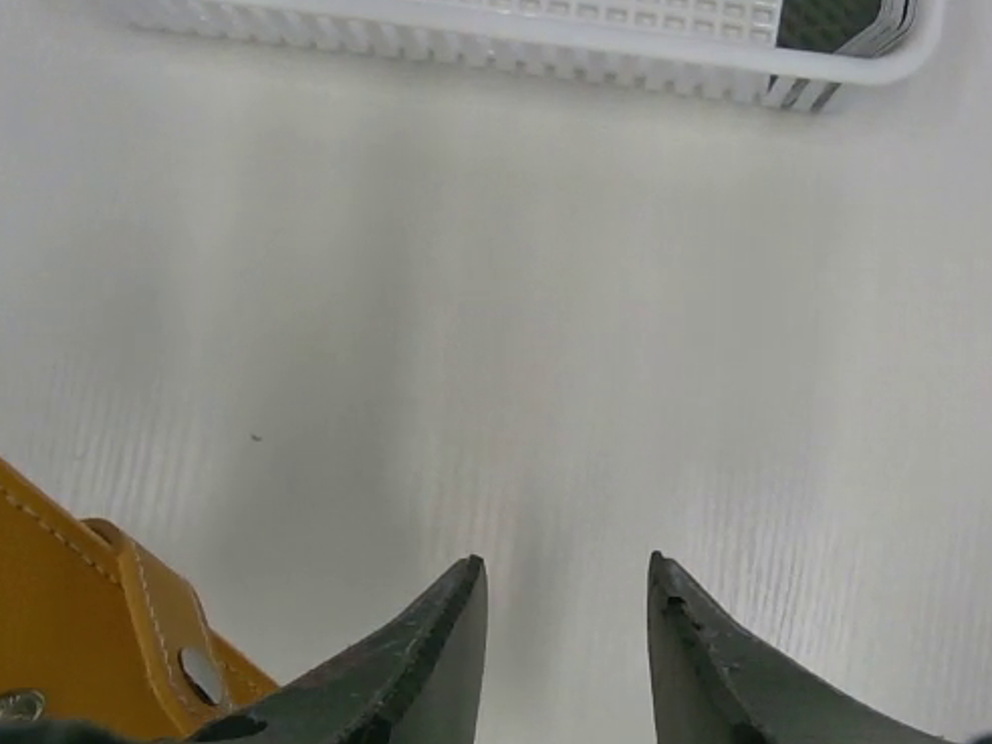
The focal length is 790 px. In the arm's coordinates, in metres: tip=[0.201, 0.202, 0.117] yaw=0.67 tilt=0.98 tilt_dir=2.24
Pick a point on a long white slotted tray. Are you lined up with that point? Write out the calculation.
Long white slotted tray: at (446, 23)
Spot straight below the gripper: (572, 566)
Error right in the picture ≈ -0.035 m
Error up in the picture ≈ 0.152 m
Picture right, in the arm's axes = (cos(yaw), sin(yaw)) = (cos(0.67), sin(0.67)) = (0.784, 0.621)
Picture up, in the arm's axes = (-sin(yaw), cos(yaw)) = (-0.621, 0.784)
Move = error right * picture right + error up * picture up = -0.035 * (0.784, 0.621) + 0.152 * (-0.621, 0.784) = (-0.122, 0.097) m
Goal = tip + move = (0.201, 0.202) + (-0.122, 0.097) = (0.079, 0.299) m
Distance to move = sqrt((-0.122)^2 + 0.097^2) = 0.156 m
Lined up (within 0.02 m)? 0.156 >= 0.02, so no
